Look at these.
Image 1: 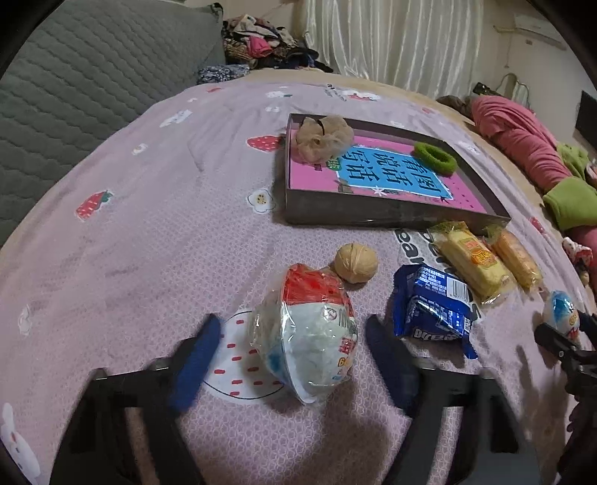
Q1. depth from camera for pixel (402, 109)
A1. The camera sees pixel (402, 109) at a depth of 21.1in.

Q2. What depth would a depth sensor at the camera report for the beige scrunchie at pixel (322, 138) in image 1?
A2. The range from the camera to the beige scrunchie at pixel (322, 138) in image 1 is 10.4in.

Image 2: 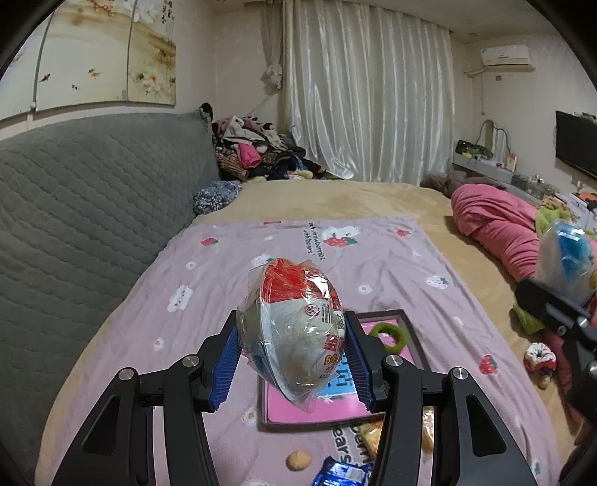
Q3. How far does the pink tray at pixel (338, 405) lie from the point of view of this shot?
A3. Relative to the camera, the pink tray at pixel (338, 405) sits at a depth of 13.0in.

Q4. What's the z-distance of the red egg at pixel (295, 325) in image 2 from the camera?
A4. The camera sees the red egg at pixel (295, 325) in image 2 at a depth of 3.5in.

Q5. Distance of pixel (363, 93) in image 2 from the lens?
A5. From where the picture was taken, pixel (363, 93) in image 2 is about 77.8in away.

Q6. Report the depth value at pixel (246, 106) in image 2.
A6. The scene depth at pixel (246, 106) in image 2 is 83.8in.

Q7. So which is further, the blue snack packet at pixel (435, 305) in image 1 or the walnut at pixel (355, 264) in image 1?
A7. Between the blue snack packet at pixel (435, 305) in image 1 and the walnut at pixel (355, 264) in image 1, the one lying at greater depth is the walnut.

